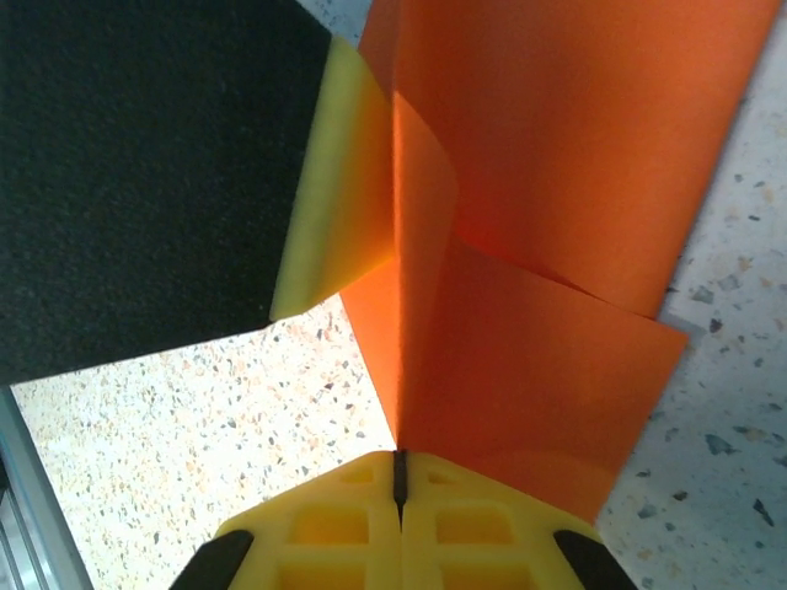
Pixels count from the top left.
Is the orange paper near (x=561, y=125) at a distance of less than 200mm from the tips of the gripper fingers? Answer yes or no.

yes

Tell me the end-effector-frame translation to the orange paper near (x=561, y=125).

right: 33mm / up: 61mm / forward: 36mm

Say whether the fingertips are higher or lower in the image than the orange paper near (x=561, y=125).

lower

